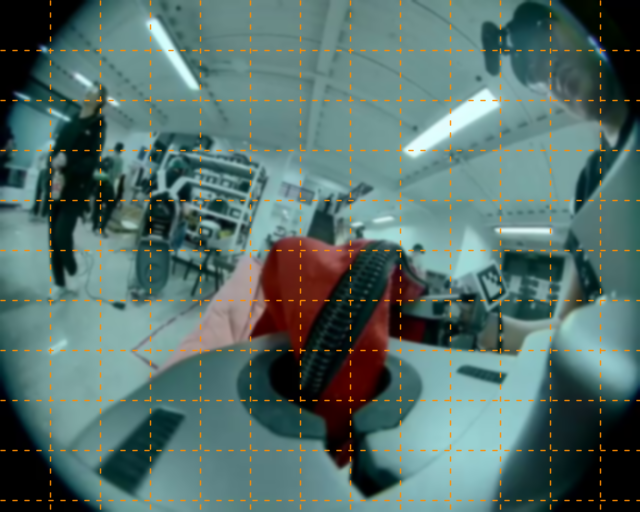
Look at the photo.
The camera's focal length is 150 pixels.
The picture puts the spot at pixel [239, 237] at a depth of 7.9 feet.
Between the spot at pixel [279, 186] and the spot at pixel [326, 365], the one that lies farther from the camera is the spot at pixel [279, 186].
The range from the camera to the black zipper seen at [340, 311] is 0.2 feet.
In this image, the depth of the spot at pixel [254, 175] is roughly 7.3 feet.
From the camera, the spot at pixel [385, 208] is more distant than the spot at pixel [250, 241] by 6.5 feet.
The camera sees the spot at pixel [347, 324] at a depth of 0.2 feet.
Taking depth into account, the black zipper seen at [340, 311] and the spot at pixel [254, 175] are 9.1 feet apart.
